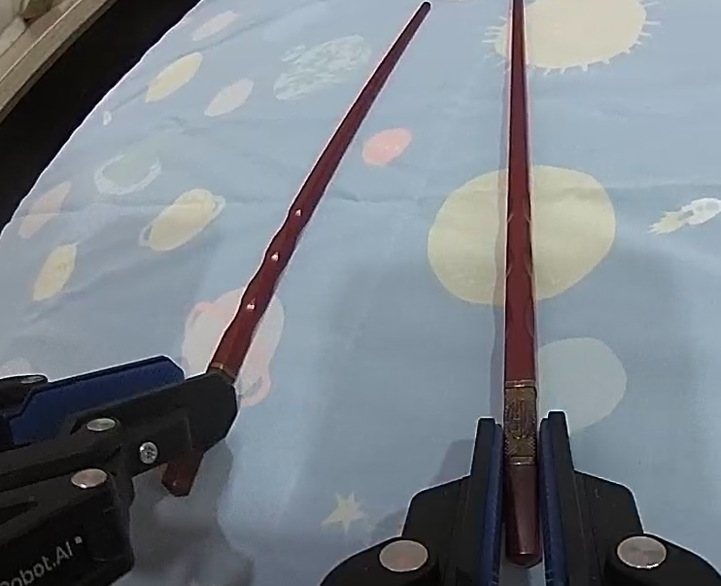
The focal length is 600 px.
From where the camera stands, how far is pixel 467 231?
6.70 inches

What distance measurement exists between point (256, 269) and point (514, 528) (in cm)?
12.6

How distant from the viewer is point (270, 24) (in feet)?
1.150

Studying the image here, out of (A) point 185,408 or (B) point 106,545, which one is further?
(A) point 185,408

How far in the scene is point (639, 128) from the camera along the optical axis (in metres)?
0.165

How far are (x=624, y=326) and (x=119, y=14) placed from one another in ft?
2.213

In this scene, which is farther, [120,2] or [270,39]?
[120,2]

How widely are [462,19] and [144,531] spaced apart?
238 mm

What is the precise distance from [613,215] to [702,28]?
0.099 meters

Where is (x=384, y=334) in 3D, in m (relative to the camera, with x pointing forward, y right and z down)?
(0.162, 0.006, 0.011)

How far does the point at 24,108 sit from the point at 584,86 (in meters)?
0.589

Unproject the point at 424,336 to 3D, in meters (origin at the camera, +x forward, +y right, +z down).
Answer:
(0.155, 0.016, 0.011)

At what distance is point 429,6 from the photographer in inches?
10.69

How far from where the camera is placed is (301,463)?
0.150m

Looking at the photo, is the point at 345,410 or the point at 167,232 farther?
the point at 167,232

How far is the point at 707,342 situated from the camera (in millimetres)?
117

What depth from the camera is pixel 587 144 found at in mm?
170

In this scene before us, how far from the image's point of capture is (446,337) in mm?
152

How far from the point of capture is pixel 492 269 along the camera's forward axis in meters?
0.158

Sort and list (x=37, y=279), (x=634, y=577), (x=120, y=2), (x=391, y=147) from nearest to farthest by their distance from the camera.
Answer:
(x=634, y=577)
(x=391, y=147)
(x=37, y=279)
(x=120, y=2)

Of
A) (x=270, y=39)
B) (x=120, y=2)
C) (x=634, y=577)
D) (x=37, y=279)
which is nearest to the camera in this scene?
(x=634, y=577)

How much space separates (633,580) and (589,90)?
167 millimetres

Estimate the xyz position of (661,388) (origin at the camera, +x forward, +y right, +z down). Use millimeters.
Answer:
(117, 64, 21)
